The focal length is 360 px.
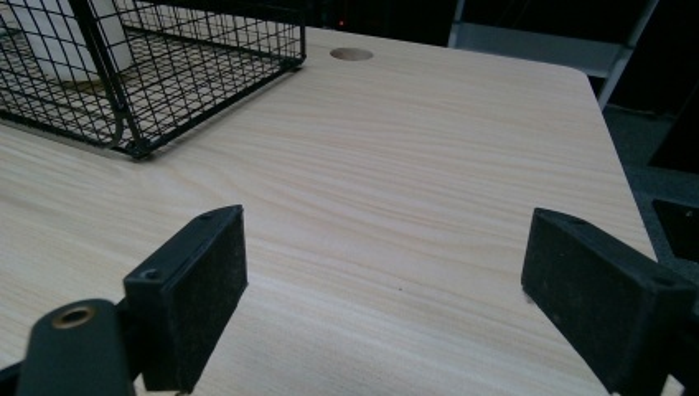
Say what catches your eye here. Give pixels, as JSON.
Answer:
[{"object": "basket", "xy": [205, 56]}, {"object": "cup", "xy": [111, 40]}]

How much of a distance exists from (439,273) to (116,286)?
0.14 m

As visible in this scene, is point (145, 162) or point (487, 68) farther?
point (487, 68)

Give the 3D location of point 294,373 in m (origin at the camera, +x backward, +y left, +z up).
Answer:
(-0.128, 0.020, -0.063)

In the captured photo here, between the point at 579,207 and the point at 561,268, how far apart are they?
153 mm

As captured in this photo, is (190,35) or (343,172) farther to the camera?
(190,35)

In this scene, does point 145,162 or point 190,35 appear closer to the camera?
point 145,162

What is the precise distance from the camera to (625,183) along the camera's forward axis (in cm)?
23.0

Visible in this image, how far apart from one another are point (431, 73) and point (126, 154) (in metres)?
0.29

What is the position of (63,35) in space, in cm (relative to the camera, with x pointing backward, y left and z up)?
(-27.1, 21.8, 12.4)

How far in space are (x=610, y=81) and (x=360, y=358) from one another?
207.4 cm

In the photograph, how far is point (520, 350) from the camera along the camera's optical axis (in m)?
0.14

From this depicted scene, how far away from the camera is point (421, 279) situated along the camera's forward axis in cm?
16.3

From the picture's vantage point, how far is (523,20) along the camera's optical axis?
1.69 metres

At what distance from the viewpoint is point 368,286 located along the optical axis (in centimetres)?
15.9

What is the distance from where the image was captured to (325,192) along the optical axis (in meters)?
0.21

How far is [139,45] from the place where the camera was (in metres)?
0.40

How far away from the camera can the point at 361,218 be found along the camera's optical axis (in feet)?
0.63
